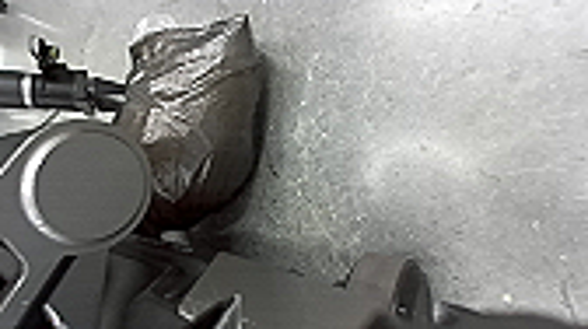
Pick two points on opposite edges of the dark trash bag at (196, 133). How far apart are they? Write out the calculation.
Real size ≈ 28.6 cm
Endpoints: (179, 31), (209, 210)
Size in the image = √((209 − 179)² + (210 − 31)²) = 181 px
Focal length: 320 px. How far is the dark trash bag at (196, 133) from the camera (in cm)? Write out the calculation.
Distance = focal length × real size ÷ size in the image = 320 × 28.6 ÷ 181 = 50.6 cm
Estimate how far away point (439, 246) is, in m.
0.40
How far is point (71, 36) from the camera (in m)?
1.06
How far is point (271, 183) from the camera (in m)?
0.55
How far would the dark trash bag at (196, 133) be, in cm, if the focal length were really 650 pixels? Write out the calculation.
Distance = focal length × real size ÷ size in the image = 650 × 28.6 ÷ 181 = 102.7 cm
